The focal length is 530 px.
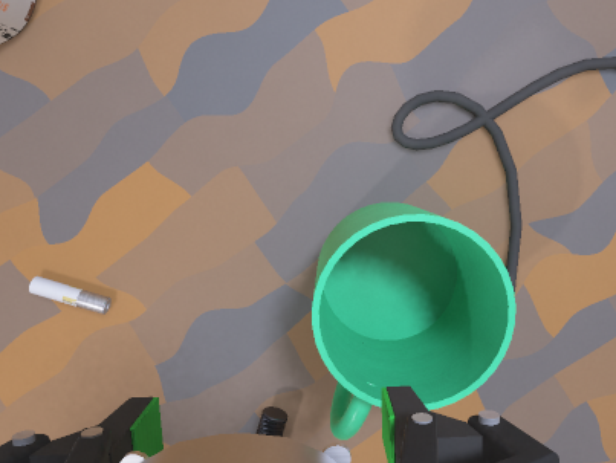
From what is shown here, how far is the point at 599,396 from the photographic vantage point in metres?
0.313

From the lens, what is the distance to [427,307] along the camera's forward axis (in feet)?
1.009

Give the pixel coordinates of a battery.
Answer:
[71, 295]

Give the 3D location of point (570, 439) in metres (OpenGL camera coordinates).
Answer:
(0.166, -0.131, -0.317)

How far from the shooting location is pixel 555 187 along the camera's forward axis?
301mm

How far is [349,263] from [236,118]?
0.105 m

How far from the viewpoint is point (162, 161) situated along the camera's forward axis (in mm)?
309

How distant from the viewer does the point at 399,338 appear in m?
0.310

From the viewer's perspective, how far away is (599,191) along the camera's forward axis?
0.300m

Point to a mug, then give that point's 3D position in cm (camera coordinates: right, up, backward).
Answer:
(407,309), at (5.9, -4.7, -30.8)

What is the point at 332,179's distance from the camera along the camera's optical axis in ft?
1.004

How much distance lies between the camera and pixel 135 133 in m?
0.308

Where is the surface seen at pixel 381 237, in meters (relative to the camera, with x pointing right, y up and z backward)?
(0.043, -0.004, -0.304)

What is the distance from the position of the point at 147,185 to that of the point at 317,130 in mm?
103
